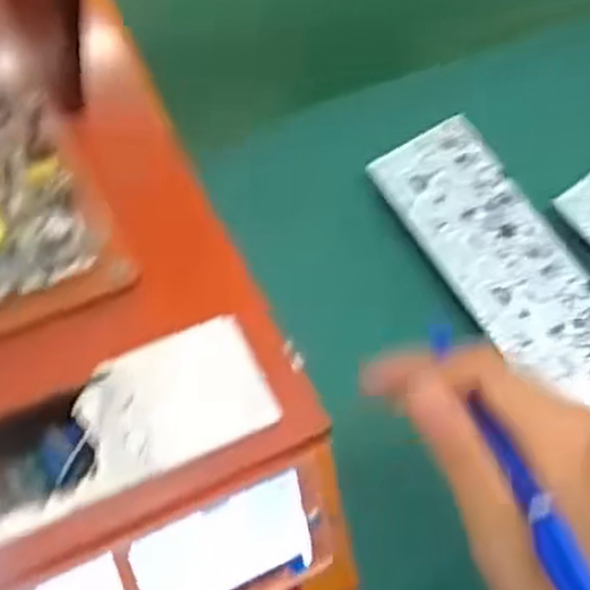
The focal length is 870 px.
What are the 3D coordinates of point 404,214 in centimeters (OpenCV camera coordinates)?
(6.1, -4.5, 49.6)

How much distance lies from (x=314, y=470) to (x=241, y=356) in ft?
0.18

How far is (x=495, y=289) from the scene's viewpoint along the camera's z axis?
48.4 cm

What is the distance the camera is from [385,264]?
1.718ft

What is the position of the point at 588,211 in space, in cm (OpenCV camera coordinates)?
(16.8, -4.8, 52.1)

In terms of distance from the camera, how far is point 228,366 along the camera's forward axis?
361 millimetres

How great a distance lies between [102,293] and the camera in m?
0.36

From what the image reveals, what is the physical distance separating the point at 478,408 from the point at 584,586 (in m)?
0.07

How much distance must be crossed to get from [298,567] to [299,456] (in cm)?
5.3

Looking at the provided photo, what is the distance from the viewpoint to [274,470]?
13.94 inches

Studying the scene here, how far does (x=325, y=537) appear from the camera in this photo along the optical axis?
37.0 cm

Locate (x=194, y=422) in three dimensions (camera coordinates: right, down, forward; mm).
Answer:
(-41, 52, 349)

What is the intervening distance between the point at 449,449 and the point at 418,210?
7.99 inches

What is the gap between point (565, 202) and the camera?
20.39 inches

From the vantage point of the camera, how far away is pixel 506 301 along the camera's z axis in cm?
48.2

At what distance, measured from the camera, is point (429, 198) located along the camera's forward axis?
1.648 feet

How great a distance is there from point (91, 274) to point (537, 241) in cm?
25.3
